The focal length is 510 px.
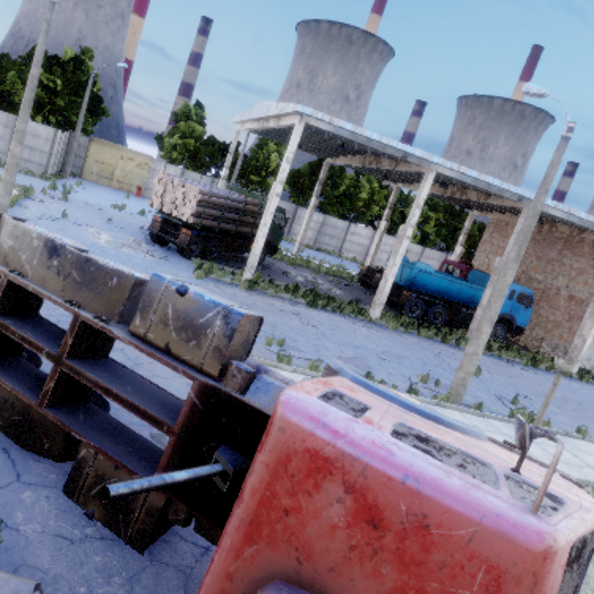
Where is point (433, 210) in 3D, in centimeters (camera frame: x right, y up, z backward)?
(1506, 1004, -5985)

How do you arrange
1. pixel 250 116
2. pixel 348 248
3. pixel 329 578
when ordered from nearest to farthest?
pixel 329 578, pixel 250 116, pixel 348 248

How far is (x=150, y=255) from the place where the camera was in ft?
72.4

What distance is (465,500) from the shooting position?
311 cm

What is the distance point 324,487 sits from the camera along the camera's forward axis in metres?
3.25

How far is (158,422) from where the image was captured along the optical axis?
5872mm

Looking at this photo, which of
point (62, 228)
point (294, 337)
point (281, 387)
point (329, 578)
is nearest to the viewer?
point (329, 578)

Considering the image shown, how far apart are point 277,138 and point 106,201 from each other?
508 inches

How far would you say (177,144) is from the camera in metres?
54.2

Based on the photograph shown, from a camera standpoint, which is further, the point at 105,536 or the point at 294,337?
the point at 294,337

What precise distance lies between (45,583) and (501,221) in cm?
4001

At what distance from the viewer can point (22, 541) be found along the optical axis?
17.9ft

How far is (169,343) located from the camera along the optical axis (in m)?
6.15

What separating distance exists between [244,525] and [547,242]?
36.9 meters

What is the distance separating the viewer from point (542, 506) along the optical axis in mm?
4031

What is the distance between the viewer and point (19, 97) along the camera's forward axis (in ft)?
115

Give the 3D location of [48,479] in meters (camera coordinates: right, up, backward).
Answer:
(-3.33, -2.42, -6.49)

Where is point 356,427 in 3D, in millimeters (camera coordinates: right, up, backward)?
(356, -835, -3446)

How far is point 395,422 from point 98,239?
20308mm

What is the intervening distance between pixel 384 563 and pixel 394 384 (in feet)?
42.6

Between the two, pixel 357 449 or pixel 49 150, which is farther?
pixel 49 150

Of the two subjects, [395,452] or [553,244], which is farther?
[553,244]

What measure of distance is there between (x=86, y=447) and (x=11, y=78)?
38096mm
